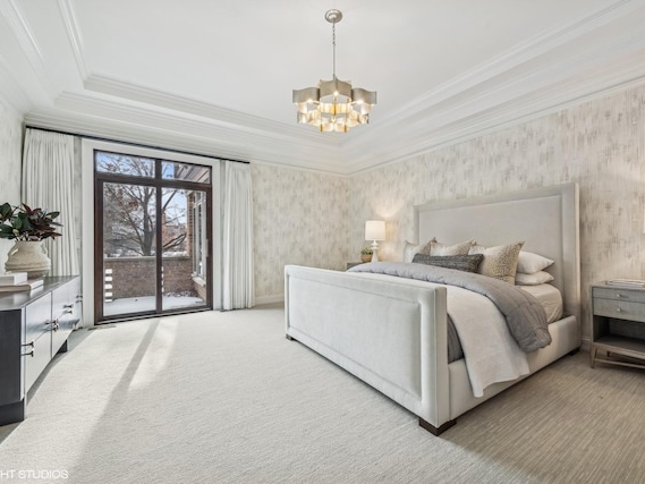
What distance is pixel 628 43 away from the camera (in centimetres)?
220

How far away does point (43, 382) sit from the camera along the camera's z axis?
2.27 m

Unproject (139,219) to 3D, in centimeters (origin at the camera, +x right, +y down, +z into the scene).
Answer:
(-241, -30, 417)

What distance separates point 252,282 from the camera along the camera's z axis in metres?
4.74

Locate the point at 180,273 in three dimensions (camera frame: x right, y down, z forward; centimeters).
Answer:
(-203, 46, 448)

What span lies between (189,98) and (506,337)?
154 inches

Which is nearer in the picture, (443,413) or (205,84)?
(443,413)

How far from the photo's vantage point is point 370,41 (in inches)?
101

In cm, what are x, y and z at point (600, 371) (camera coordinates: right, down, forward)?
(213, 99, 221)

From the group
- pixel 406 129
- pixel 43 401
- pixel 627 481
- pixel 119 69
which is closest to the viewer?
pixel 627 481

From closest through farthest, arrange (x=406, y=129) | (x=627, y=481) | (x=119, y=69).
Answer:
(x=627, y=481), (x=119, y=69), (x=406, y=129)

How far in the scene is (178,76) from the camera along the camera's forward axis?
3.15 metres

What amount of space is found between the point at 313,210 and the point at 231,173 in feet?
4.94

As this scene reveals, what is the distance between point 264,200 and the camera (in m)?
4.97

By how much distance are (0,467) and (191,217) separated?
3419mm

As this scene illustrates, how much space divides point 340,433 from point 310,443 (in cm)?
17

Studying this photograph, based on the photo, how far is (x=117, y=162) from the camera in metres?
4.04

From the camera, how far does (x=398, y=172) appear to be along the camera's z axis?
4681 millimetres

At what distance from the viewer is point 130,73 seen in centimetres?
310

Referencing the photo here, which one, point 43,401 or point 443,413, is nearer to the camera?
point 443,413

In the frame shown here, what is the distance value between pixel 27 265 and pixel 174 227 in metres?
1.86

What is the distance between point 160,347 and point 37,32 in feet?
8.87

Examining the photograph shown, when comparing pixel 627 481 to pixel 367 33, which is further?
pixel 367 33
